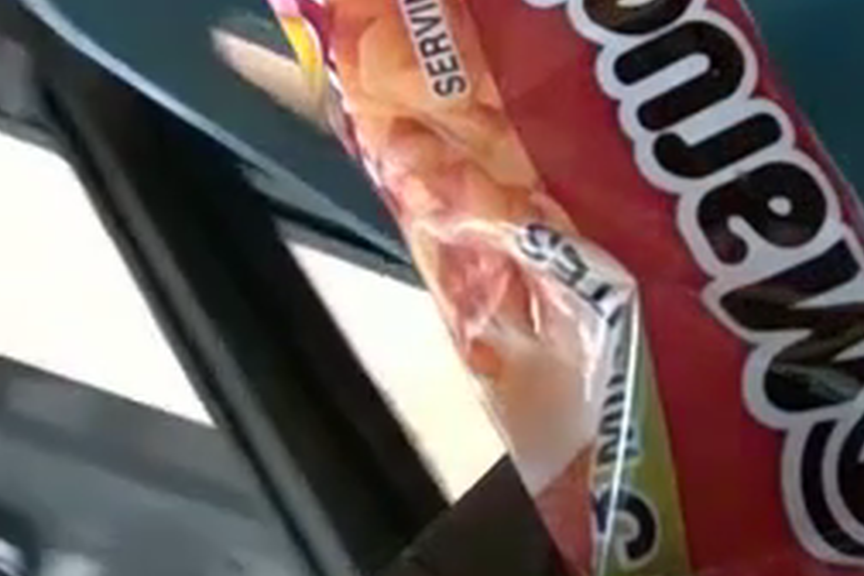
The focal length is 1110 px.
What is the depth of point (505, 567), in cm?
7.2
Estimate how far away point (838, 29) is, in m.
0.227
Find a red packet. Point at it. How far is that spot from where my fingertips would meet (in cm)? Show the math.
Where the fingertips would meet: pixel (689, 456), depth ≈ 11.0 cm
Red packet: pixel (612, 252), depth ≈ 7.5 cm
Ahead = object depth − fingertip depth = 7.5 − 11.0 = -3.5 cm
Right of the fingertips ≈ -0.8 cm
Down from the fingertips ≈ -2.0 cm
Straight-line distance = √(ahead² + right² + down²) = √((-3.5)² + (-0.8)² + (-2.0)²) = 4.1 cm
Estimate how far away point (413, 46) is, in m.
0.082
